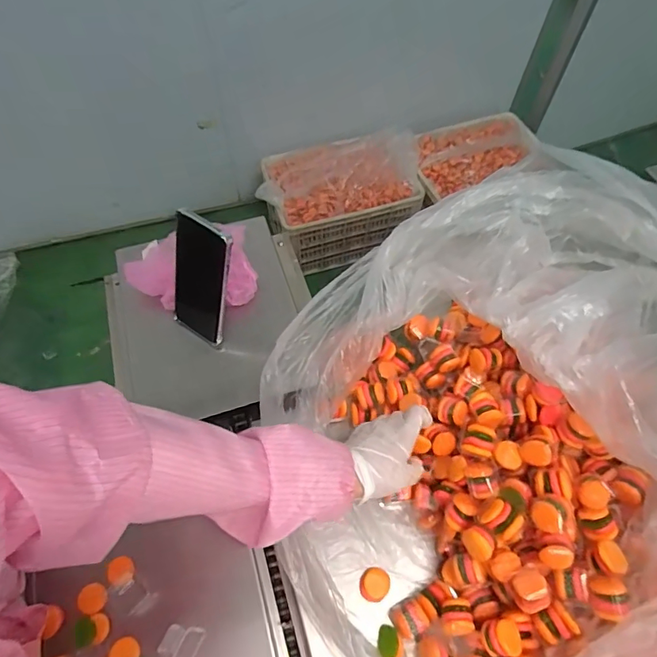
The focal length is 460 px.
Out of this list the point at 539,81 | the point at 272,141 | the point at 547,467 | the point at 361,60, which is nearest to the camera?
the point at 547,467

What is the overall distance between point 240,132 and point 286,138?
0.144m

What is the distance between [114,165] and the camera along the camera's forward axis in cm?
144.8

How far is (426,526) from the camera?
1.657ft

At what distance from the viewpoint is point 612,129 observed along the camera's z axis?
2.025 meters

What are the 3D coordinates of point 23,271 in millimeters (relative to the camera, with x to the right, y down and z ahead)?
(-1081, -201, 1621)

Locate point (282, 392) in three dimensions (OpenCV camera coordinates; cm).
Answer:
(-5.6, 7.8, 56.1)

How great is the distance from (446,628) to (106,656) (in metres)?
0.335

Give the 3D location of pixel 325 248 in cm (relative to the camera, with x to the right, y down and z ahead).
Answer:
(-0.9, -27.6, 156.8)

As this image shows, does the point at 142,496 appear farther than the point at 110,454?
Yes

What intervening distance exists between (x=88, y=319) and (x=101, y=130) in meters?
0.643

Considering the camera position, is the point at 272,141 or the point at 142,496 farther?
the point at 272,141

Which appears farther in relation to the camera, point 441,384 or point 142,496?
point 441,384

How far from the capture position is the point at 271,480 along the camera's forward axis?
395mm

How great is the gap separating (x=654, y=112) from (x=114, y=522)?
253.9 cm

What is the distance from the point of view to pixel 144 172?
4.919 ft

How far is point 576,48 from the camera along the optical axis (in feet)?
5.123

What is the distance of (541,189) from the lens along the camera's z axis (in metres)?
0.537

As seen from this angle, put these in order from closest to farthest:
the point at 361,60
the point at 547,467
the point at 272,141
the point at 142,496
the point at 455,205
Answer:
1. the point at 142,496
2. the point at 547,467
3. the point at 455,205
4. the point at 361,60
5. the point at 272,141

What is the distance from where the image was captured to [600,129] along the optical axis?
1988 mm

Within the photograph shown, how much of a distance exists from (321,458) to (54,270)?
160.0 centimetres

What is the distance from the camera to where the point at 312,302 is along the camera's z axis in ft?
1.850

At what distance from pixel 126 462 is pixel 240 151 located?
138.8 centimetres
